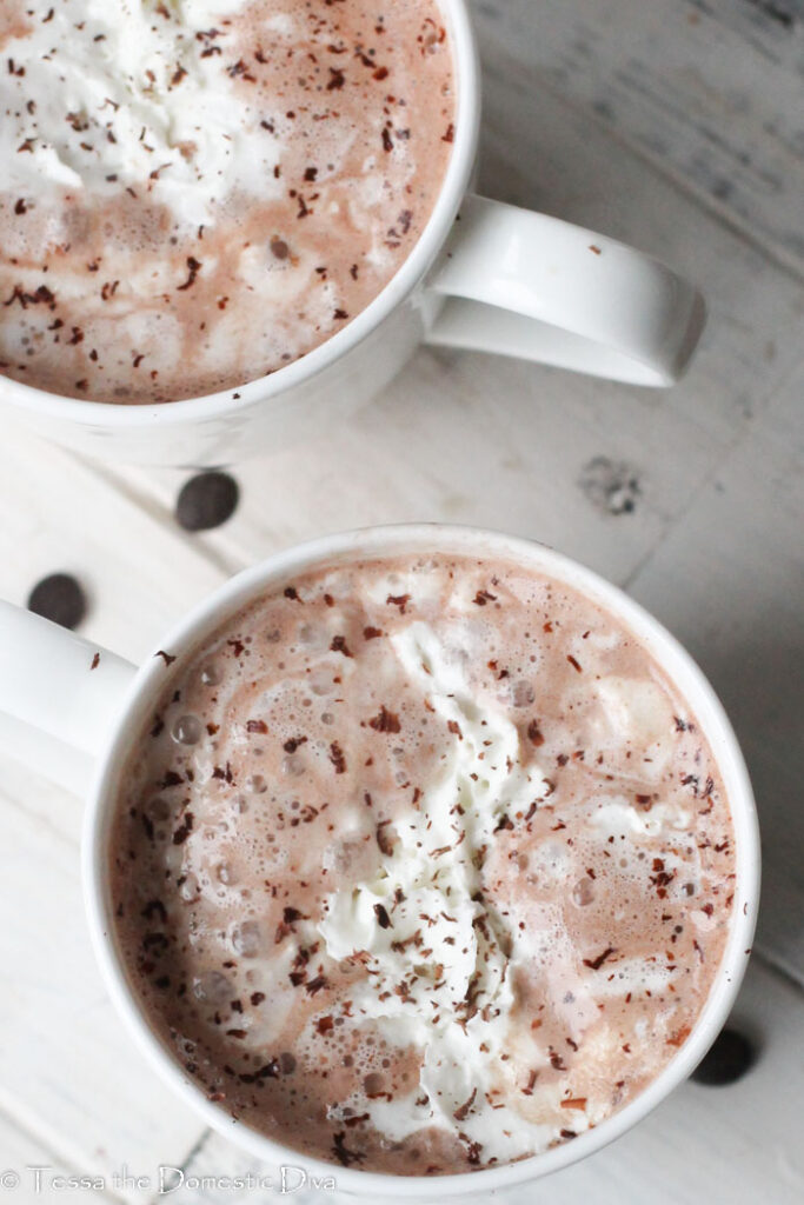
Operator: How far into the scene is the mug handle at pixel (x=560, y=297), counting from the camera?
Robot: 27.3 cm
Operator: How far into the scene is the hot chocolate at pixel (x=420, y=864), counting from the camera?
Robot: 27.6 cm
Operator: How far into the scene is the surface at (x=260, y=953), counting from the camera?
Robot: 27.9 cm
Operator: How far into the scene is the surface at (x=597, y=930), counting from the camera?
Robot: 27.8 cm
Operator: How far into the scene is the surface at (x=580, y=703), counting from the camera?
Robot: 27.9 cm
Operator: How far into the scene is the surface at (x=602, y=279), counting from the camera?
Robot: 27.3 cm
